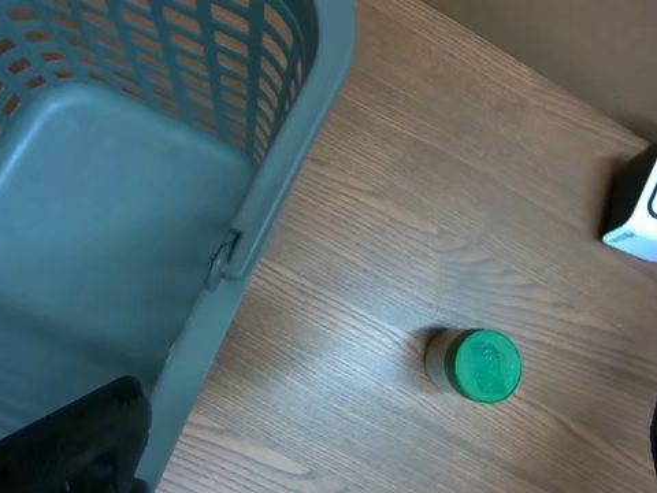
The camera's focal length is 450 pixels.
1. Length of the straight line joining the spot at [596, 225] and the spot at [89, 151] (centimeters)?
57.3
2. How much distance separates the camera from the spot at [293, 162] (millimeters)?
203
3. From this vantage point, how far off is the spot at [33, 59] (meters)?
0.421
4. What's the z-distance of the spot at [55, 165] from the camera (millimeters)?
460
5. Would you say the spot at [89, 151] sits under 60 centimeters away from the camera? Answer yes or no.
Yes.
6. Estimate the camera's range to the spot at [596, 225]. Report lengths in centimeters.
51.8
